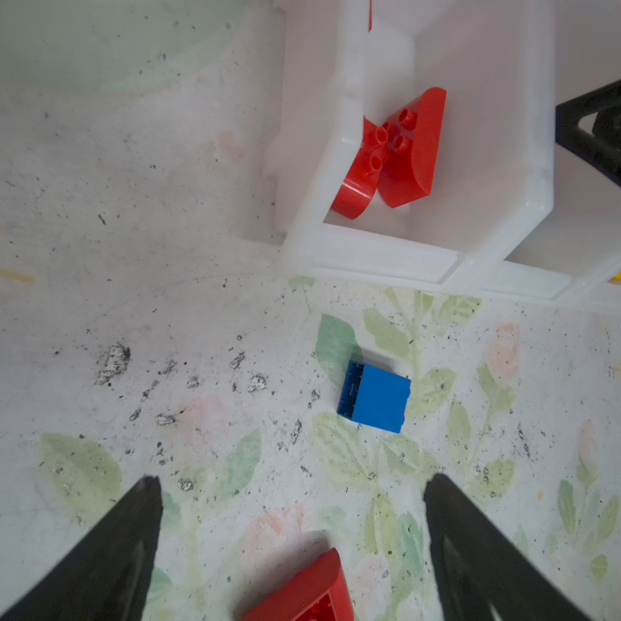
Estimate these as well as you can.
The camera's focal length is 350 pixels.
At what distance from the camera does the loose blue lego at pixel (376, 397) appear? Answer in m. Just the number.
0.200
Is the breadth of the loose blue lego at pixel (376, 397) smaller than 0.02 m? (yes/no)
No.
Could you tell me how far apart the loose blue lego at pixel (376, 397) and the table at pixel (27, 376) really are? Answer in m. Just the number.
0.166
